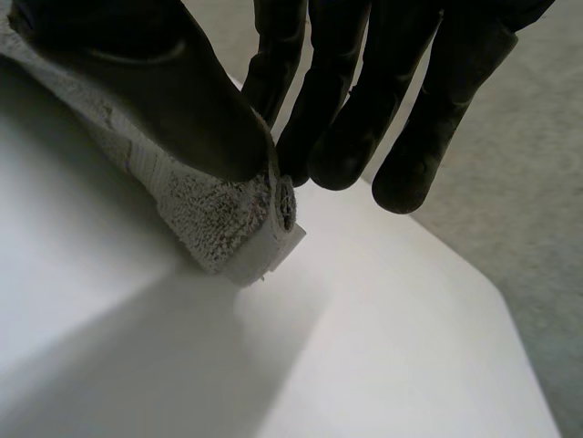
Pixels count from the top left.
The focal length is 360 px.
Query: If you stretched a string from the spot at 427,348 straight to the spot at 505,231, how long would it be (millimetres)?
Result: 426 mm.
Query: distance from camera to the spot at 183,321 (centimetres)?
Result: 17.7 cm.
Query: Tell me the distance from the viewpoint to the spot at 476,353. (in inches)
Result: 14.9 in.
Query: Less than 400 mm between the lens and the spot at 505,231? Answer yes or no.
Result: No.
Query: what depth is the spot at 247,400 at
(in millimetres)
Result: 168 mm.
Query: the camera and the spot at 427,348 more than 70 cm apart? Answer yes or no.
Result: No.
